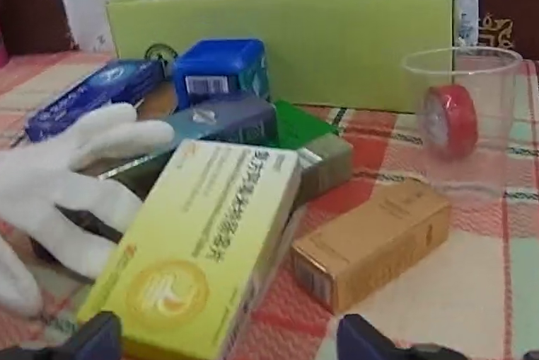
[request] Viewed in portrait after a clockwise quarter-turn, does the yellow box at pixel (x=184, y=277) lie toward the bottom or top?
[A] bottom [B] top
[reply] B
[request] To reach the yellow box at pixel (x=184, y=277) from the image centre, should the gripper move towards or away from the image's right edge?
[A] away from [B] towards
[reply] A
